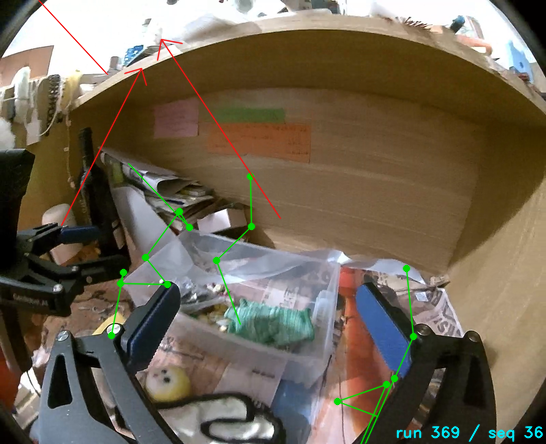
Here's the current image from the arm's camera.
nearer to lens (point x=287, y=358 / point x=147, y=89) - point x=287, y=358
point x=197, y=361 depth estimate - 207 millimetres
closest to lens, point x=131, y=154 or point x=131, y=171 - point x=131, y=171
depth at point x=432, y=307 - 286 millimetres
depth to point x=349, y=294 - 337 millimetres
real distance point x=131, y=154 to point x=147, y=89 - 290 millimetres
